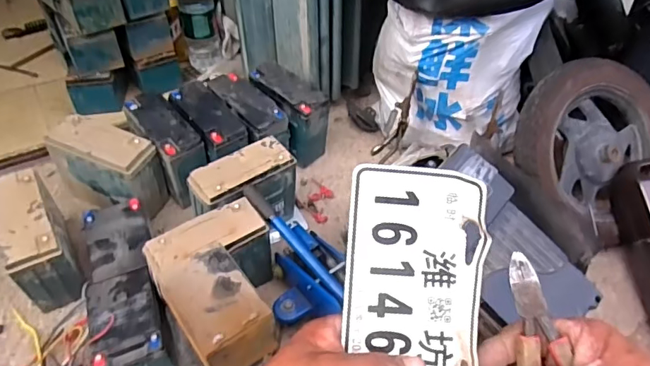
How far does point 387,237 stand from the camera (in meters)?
0.325

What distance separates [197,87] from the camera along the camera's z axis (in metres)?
1.010

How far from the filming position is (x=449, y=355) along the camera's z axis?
1.042 feet

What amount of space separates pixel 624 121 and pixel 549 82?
21.8cm

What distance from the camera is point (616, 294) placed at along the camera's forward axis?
0.899m

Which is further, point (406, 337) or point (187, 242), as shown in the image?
point (187, 242)

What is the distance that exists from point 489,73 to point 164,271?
0.684 m

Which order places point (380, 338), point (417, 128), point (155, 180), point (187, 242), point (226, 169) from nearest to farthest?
point (380, 338) → point (187, 242) → point (226, 169) → point (155, 180) → point (417, 128)

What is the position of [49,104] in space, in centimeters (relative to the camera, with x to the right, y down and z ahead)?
(-69.3, -19.7, 127.6)

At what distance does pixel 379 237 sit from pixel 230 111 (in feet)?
2.332

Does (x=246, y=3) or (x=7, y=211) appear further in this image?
(x=246, y=3)

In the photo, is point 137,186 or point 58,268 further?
point 137,186

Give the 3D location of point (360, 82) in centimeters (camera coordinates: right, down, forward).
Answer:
(9.5, -26.8, 129.6)

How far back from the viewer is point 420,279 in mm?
324

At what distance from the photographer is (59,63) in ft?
4.634

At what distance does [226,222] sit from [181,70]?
2.201 feet

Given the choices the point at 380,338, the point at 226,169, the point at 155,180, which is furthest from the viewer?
the point at 155,180

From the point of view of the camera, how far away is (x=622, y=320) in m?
0.882

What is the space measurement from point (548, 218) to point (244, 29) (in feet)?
2.551

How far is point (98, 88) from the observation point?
117.5 cm

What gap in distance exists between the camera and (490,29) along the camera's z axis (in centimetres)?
85.8

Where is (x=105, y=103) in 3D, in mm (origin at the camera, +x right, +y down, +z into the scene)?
(-515, -187, 1183)

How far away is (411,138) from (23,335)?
0.824 metres
